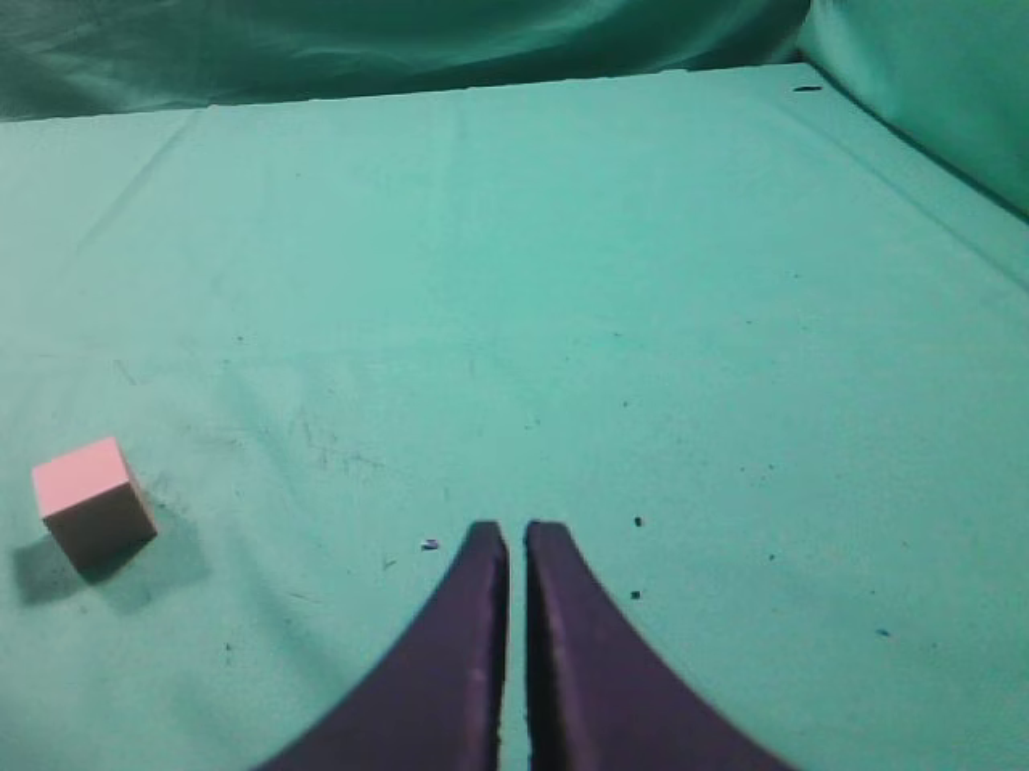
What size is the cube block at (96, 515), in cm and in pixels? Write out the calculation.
True size ≈ 4.0 cm
Endpoints: (69, 455), (114, 555)
Apparent size = √((114 - 69)² + (555 - 455)²) = 110 px
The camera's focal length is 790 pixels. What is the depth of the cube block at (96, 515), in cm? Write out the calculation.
Distance from the camera = focal length × true size / apparent size = 790 × 4.0 / 110 = 28.7 cm
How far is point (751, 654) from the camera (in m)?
0.236
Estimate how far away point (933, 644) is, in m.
0.233
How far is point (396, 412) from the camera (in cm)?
33.2
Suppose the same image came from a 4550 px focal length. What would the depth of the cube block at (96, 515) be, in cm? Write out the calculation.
Distance from the camera = focal length × true size / apparent size = 4550 × 4.0 / 110 = 165.5 cm
